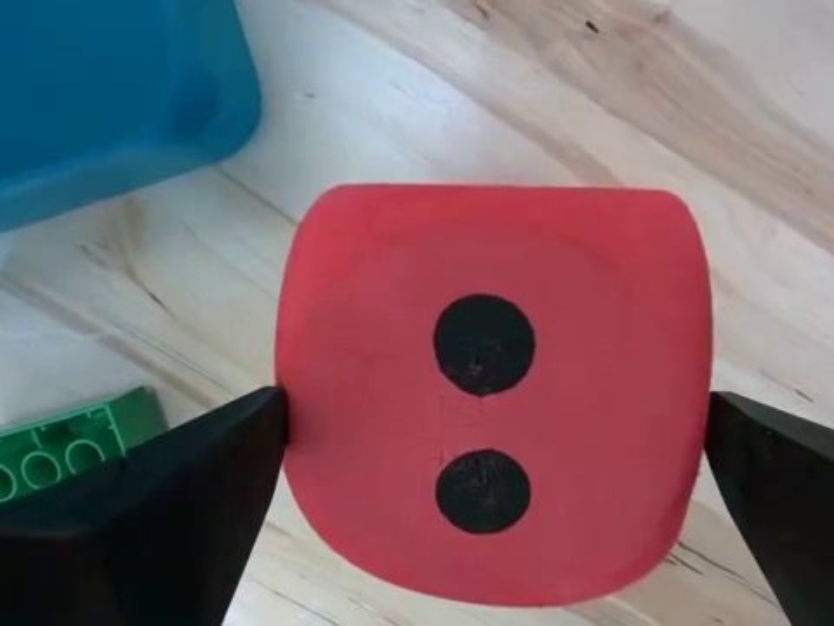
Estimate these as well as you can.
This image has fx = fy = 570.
If the camera image were accidentally flipped horizontally once, which side of the gripper would the green brick at x=39, y=456 be on, left or right?
Answer: Right
To keep the green brick at x=39, y=456 in the shot while discarding one half, right or left, which half goes?
Answer: Right
